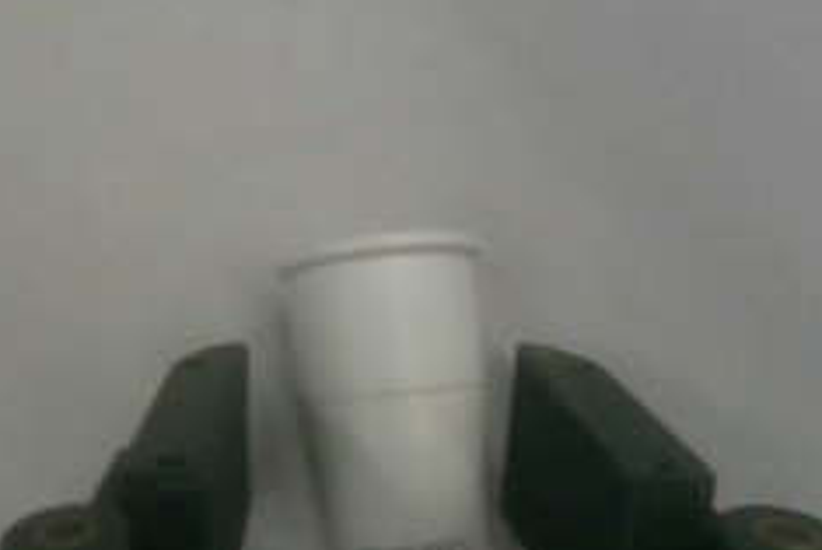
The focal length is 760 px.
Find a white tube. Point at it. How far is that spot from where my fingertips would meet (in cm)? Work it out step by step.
Where the fingertips would meet: pixel (370, 394), depth ≈ 11.2 cm
White tube: pixel (393, 457), depth ≈ 9.0 cm
Ahead = object depth - fingertip depth = 9.0 - 11.2 = -2.2 cm
Right of the fingertips ≈ 0.1 cm
Down from the fingertips ≈ 0.6 cm
Total distance = sqrt(ahead^2 + right^2 + down^2) = sqrt((-2.2)^2 + 0.1^2 + 0.6^2) = 2.3 cm
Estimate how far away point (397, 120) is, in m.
0.117
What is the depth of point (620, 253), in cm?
11.4
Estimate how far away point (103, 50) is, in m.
0.121
